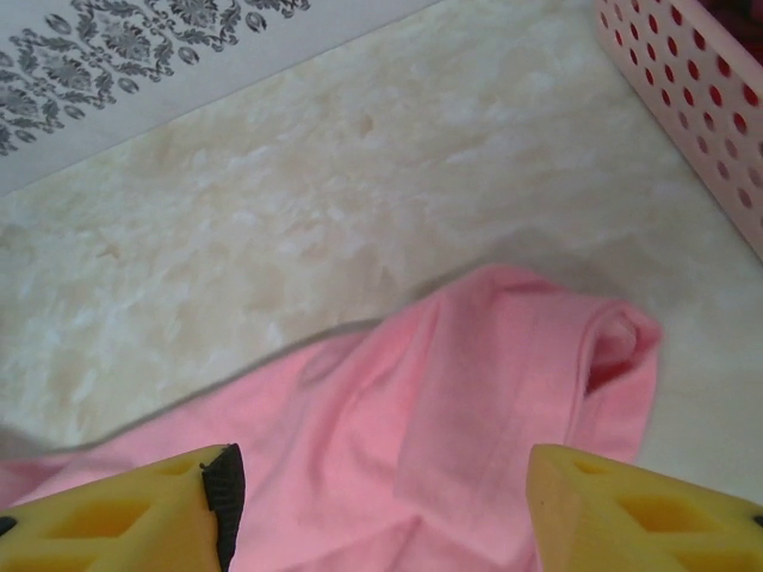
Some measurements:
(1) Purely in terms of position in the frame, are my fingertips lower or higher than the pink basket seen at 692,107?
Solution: lower
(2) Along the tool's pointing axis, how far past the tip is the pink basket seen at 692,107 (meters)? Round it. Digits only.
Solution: 0.13
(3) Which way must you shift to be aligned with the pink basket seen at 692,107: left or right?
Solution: right
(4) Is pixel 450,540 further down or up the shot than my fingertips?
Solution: down
